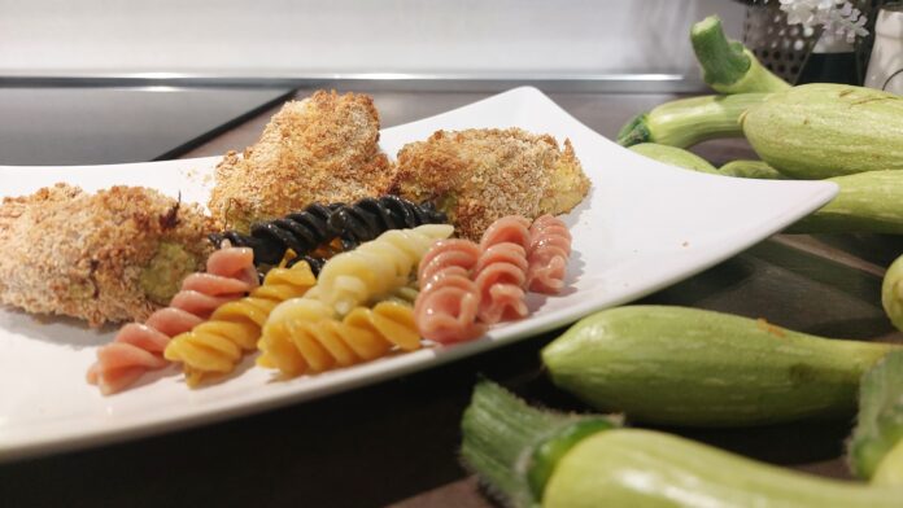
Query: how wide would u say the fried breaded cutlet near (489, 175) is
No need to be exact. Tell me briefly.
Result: About 4 centimeters across.
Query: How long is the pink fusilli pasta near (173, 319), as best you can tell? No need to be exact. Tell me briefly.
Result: About 6 centimeters.
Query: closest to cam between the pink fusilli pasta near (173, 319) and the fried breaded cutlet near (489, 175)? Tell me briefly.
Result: Looks like the pink fusilli pasta.
